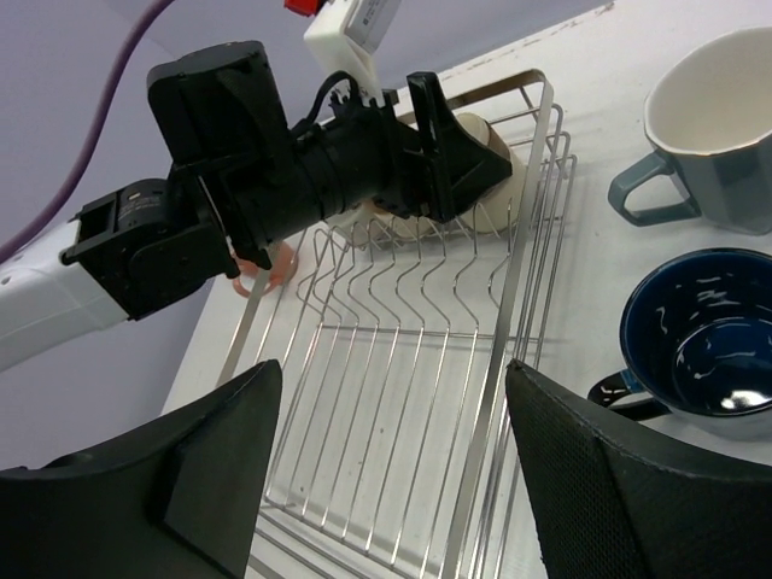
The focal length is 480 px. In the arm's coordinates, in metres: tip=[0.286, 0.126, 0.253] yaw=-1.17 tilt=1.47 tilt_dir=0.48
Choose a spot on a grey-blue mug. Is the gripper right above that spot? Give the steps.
Grey-blue mug: at (708, 109)
Going straight down, the gripper lands at: (638, 476)
Offset right in the picture ≈ 0.117 m
Offset up in the picture ≈ 0.179 m
Picture right, in the arm's axes = (cos(yaw), sin(yaw)) = (cos(-1.17), sin(-1.17)) = (0.390, -0.921)
Picture up, in the arm's axes = (-sin(yaw), cos(yaw)) = (0.921, 0.390)
Move = offset right * picture right + offset up * picture up = 0.117 * (0.390, -0.921) + 0.179 * (0.921, 0.390) = (0.210, -0.038) m
Goal = tip + move = (0.286, 0.126) + (0.210, -0.038) = (0.496, 0.088) m
Distance to move = sqrt(0.210^2 + (-0.038)^2) = 0.213 m
Lined up (within 0.02 m)? 0.213 >= 0.02, so no
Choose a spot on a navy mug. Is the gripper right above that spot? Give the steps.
Navy mug: at (695, 331)
Going straight down, the gripper lands at: (638, 476)
Offset right in the picture ≈ 0.061 m
Offset up in the picture ≈ 0.078 m
Picture right, in the arm's axes = (cos(yaw), sin(yaw)) = (cos(-1.17), sin(-1.17)) = (0.390, -0.921)
Picture up, in the arm's axes = (-sin(yaw), cos(yaw)) = (0.921, 0.390)
Move = offset right * picture right + offset up * picture up = 0.061 * (0.390, -0.921) + 0.078 * (0.921, 0.390) = (0.096, -0.026) m
Goal = tip + move = (0.286, 0.126) + (0.096, -0.026) = (0.382, 0.100) m
Distance to move = sqrt(0.096^2 + (-0.026)^2) = 0.099 m
Lined up (within 0.02 m)? 0.099 >= 0.02, so no
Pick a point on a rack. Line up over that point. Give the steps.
Rack: at (395, 469)
Going straight down, the gripper lands at: (638, 476)
Offset right in the picture ≈ -0.204 m
Offset up in the picture ≈ 0.034 m
Picture right, in the arm's axes = (cos(yaw), sin(yaw)) = (cos(-1.17), sin(-1.17)) = (0.390, -0.921)
Picture up, in the arm's axes = (-sin(yaw), cos(yaw)) = (0.921, 0.390)
Move = offset right * picture right + offset up * picture up = -0.204 * (0.390, -0.921) + 0.034 * (0.921, 0.390) = (-0.048, 0.201) m
Goal = tip + move = (0.286, 0.126) + (-0.048, 0.201) = (0.238, 0.327) m
Distance to move = sqrt((-0.048)^2 + 0.201^2) = 0.207 m
Lined up before moving (within 0.02 m)? 0.207 >= 0.02, so no
